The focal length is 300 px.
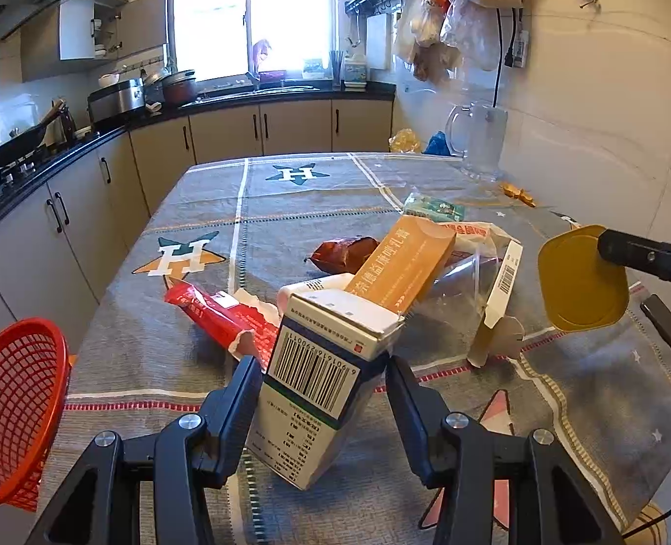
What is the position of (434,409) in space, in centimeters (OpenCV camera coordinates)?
(3.1, 4.2, 8.2)

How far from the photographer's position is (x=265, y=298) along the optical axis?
24.4 cm

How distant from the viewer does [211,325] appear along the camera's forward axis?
0.526 ft

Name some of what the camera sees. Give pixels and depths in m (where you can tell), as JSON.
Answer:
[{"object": "box", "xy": [311, 385], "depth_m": 0.096}, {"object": "basket", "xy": [7, 414]}]

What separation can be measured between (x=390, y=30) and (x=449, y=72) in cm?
65.0

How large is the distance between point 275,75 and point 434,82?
1.091 meters

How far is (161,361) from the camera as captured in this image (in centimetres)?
18.3

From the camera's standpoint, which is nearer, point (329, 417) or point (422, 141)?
point (329, 417)

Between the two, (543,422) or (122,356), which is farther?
(122,356)

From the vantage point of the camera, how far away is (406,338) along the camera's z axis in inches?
8.51

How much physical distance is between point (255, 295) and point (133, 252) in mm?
182

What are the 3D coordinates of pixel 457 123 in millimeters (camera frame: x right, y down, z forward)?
(257, -313, 540)

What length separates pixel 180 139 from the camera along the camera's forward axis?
131.7cm

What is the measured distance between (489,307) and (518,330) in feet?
0.086

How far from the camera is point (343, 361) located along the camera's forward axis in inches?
3.63

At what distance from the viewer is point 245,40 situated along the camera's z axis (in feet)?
4.989

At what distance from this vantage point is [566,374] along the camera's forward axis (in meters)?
0.181

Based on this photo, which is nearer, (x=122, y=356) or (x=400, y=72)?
(x=122, y=356)
